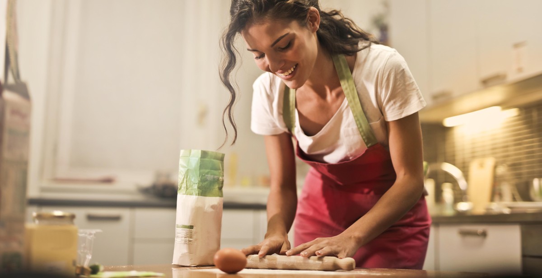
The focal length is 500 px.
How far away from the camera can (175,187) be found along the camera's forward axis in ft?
9.52

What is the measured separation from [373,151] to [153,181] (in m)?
2.12

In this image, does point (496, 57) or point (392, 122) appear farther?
point (496, 57)

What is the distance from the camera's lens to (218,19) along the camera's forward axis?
11.4 ft

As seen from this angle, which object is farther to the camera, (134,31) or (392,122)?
(134,31)

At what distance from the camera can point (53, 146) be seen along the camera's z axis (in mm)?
3086

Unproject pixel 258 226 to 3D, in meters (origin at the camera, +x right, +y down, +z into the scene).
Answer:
(-0.07, 0.50, 2.85)

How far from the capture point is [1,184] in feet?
1.84

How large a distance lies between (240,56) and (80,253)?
0.65 metres

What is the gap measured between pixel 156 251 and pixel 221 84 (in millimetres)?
1265

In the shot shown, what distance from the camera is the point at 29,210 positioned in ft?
8.57

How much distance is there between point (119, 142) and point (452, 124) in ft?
6.95

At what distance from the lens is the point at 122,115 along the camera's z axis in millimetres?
3238

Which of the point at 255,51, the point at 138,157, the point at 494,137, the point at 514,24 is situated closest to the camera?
the point at 255,51

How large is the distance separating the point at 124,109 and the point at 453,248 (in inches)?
84.5

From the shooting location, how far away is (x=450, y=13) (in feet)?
8.98

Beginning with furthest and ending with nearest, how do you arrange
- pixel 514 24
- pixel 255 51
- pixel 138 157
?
pixel 138 157, pixel 514 24, pixel 255 51

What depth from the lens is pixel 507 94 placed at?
2.47 metres

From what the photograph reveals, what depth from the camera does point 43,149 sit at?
3.06 metres

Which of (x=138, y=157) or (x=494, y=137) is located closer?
(x=494, y=137)

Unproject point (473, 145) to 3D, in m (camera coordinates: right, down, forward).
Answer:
(1.19, 0.04, 2.92)

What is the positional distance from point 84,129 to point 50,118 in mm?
209

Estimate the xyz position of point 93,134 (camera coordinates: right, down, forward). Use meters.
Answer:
(-1.13, -0.03, 3.18)
